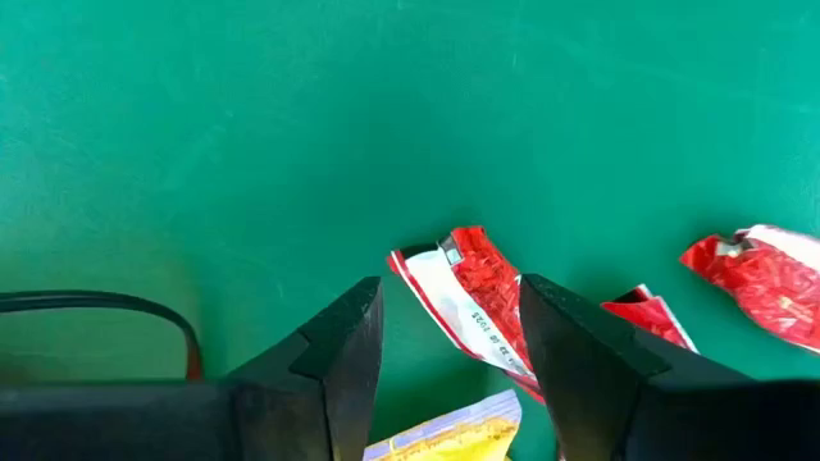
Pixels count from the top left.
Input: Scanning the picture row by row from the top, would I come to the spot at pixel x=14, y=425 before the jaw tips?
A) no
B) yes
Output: A)
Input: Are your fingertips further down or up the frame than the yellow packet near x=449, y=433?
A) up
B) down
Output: A)
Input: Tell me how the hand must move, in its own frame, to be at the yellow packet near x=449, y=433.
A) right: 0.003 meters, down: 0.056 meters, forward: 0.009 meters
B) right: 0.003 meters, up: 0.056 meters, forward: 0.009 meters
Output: A)
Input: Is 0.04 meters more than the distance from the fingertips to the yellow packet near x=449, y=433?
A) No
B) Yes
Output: A)
